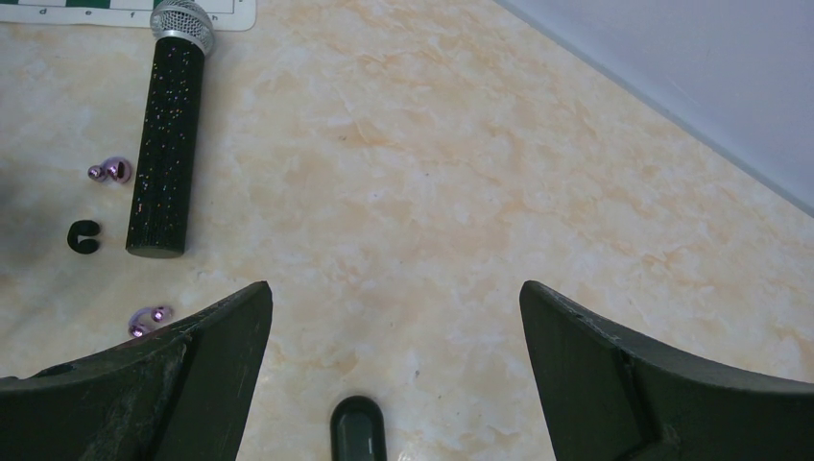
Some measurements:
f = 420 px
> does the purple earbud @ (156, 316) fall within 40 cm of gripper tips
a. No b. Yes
b.
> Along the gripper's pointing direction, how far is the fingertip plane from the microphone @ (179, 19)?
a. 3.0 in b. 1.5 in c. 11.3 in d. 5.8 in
c.
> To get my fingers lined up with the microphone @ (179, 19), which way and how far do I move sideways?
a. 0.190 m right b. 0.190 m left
b.
